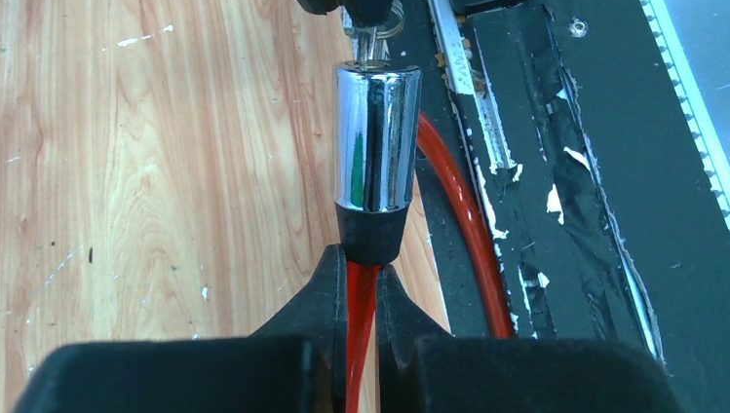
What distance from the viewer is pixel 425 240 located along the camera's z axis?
236mm

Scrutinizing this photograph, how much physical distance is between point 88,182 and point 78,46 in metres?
0.107

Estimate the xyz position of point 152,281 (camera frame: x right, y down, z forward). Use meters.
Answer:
(-0.130, 0.046, 0.256)

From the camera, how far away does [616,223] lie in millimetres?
217

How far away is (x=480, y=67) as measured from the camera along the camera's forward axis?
256 millimetres

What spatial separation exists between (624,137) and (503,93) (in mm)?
70

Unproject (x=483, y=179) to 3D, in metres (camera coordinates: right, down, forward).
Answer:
(0.068, -0.015, 0.239)

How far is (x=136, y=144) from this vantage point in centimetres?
28.1

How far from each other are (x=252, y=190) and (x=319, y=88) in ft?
0.252

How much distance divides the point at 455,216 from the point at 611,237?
82 mm

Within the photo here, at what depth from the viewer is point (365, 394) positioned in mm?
222

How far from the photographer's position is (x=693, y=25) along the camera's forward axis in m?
0.237

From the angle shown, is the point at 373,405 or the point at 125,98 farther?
the point at 125,98

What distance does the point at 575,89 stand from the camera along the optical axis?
0.783 ft

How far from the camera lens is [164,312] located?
25.0 cm

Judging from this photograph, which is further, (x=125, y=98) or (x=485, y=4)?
(x=125, y=98)

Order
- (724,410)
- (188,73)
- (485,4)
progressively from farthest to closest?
(188,73)
(485,4)
(724,410)

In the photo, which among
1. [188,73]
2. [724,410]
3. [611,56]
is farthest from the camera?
[188,73]

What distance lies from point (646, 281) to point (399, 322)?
0.183m

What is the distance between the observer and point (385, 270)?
13.0 cm

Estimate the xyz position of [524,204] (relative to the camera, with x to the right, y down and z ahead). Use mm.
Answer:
(89, -1, 232)

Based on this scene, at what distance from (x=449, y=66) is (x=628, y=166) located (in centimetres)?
11.6
